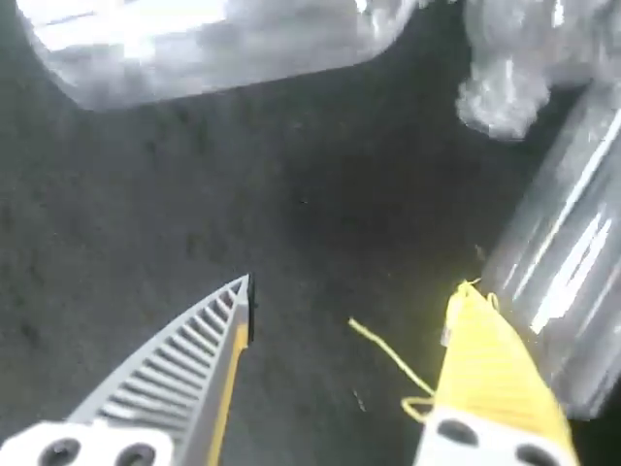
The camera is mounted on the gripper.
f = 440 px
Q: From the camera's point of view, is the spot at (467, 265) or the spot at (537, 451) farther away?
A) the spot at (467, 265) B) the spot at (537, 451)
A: A
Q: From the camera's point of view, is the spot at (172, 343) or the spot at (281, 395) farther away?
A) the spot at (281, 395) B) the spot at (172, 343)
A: A
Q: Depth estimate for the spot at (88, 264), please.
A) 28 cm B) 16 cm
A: B
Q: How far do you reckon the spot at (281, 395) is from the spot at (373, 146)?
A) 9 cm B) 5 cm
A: A
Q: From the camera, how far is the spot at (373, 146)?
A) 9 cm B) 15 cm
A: B
